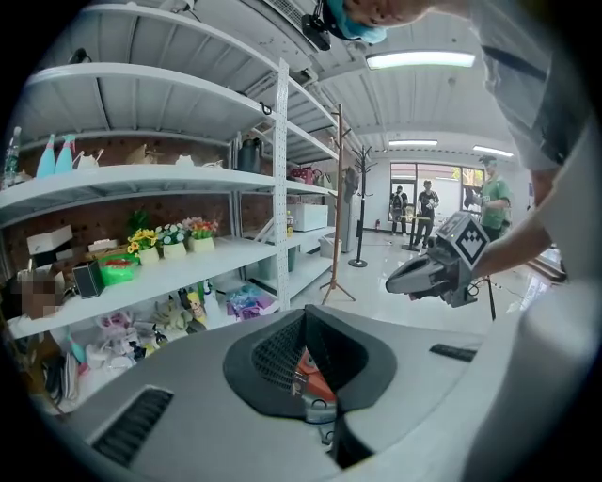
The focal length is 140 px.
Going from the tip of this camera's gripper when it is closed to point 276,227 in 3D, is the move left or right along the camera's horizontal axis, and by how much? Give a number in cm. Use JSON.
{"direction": "left", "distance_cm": 19.5}

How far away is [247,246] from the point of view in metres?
0.900

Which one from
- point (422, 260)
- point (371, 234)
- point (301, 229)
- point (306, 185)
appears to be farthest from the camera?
point (371, 234)

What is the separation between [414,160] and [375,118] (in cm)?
268.0

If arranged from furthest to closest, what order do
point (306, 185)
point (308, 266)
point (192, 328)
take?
point (308, 266) > point (306, 185) > point (192, 328)

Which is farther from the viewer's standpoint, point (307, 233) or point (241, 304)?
point (307, 233)

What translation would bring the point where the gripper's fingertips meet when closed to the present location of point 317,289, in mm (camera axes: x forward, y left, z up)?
(1385, -118, -479)

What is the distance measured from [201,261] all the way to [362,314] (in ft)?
4.003

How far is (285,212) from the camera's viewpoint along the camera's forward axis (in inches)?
36.71

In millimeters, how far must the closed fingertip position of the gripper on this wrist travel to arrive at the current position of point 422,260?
253

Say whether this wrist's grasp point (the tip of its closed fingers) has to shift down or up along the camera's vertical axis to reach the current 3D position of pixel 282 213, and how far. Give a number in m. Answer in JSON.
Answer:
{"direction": "up", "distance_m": 0.232}

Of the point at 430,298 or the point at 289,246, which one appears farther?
the point at 430,298

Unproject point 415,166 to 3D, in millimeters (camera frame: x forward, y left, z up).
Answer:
(4024, -3934, 2683)

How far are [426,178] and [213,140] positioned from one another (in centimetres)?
607.6

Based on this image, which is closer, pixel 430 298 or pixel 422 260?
pixel 422 260

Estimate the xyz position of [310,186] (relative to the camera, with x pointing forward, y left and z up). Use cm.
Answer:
(114.6, -4.2, 45.1)

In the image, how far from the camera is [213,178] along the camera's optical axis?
51.0cm

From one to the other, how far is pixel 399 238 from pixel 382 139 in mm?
3068

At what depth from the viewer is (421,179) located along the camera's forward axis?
402.8 centimetres

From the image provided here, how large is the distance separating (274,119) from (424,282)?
1.034 meters

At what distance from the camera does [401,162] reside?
419.4 cm

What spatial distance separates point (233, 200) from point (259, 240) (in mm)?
489

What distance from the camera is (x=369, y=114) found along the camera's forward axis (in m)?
2.326

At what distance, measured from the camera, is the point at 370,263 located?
7.153 ft

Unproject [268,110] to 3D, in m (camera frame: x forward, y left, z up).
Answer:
(0.632, 0.214, 0.745)

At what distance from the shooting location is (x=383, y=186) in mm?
4576

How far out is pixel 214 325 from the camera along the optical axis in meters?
0.702
